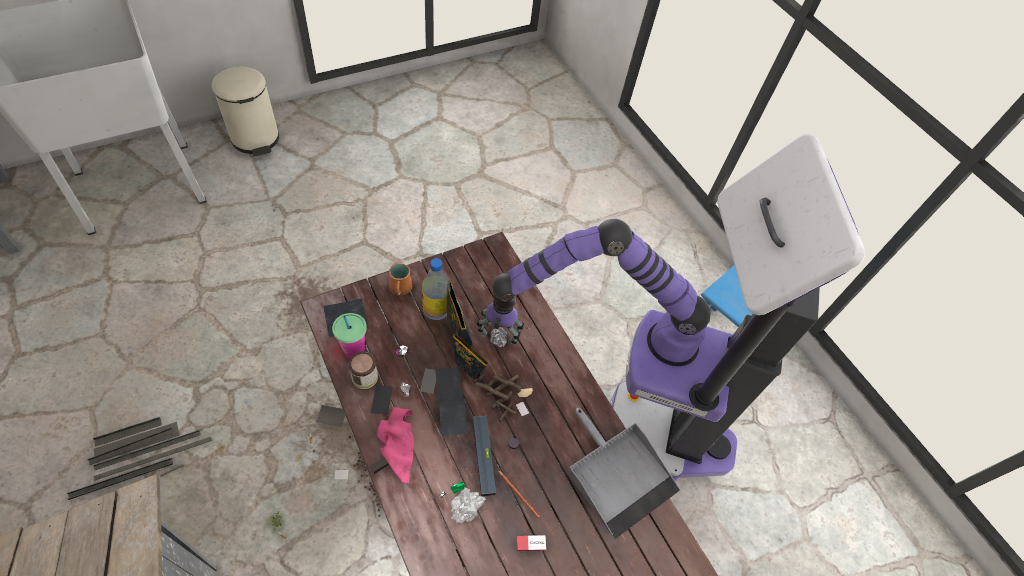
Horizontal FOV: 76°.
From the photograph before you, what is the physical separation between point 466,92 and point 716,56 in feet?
4.913

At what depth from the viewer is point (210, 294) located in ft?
9.674

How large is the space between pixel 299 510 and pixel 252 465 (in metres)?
0.266

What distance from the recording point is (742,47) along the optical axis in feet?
9.287

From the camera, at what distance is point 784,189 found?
1290mm

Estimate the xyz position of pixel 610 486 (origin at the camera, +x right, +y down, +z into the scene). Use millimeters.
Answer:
(276, 557, 1840)

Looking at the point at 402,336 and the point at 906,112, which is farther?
the point at 906,112

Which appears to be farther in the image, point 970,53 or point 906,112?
point 906,112

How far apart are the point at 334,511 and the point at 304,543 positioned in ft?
0.485

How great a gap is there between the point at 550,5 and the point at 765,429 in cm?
276.6

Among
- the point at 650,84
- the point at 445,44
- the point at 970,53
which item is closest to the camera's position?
the point at 970,53

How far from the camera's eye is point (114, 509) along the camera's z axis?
1.611 meters

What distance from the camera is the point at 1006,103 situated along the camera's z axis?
6.488 feet

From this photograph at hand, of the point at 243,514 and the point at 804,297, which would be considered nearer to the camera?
the point at 804,297

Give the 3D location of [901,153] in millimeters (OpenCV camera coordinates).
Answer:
(1387, -479, 2337)

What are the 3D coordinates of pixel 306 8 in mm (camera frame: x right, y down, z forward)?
(-1040, -1415, 3323)

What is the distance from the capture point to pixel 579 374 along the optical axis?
2.034m

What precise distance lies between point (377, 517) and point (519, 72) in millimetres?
2739

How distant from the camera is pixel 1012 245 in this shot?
6.894 feet

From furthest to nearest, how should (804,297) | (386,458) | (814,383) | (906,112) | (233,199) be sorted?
(233,199)
(814,383)
(906,112)
(386,458)
(804,297)

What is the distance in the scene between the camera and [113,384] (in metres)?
2.671

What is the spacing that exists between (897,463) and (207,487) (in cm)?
279.4

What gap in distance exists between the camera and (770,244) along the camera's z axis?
1276mm
